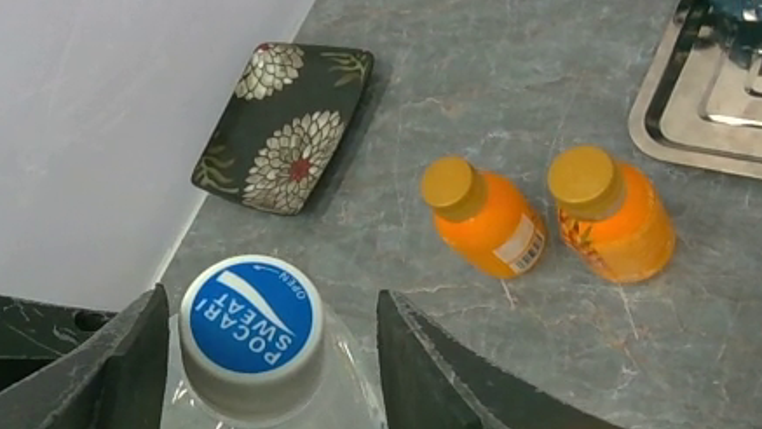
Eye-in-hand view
estimated width of the cap @ column 253, row 314 - 3 centimeters
depth reading for the tray @ column 736, row 96 - 48 centimeters
Euclidean the tray @ column 736, row 96–the labelled bottle @ column 485, row 218 - 20 centimeters
the labelled bottle @ column 485, row 218 width, estimated - 6 centimeters
